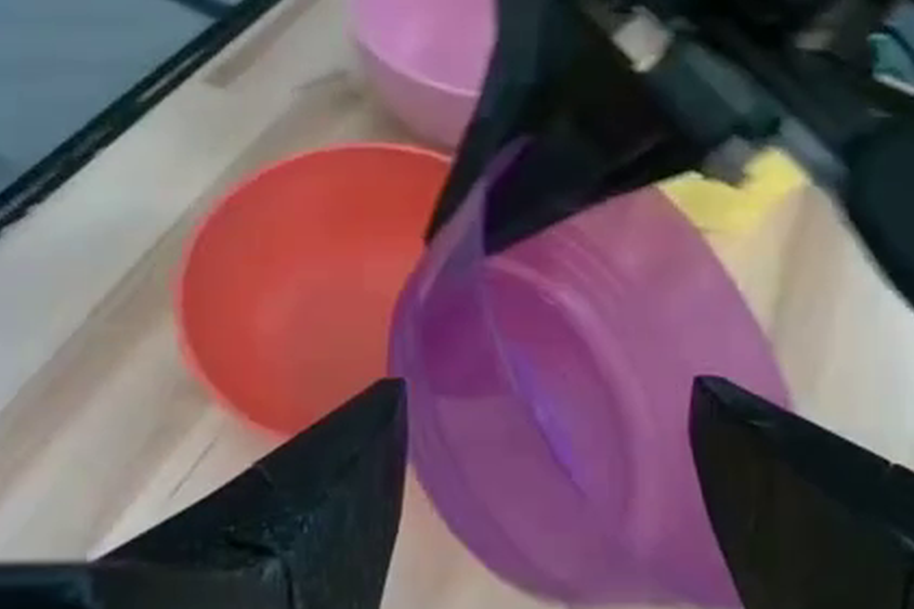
I need to move sideways to line up with the bowl @ 592,408, and the move is 1.6 centimeters right.
The remaining forward travel before the fingers are even with the bowl @ 592,408 is 8.2 centimeters.
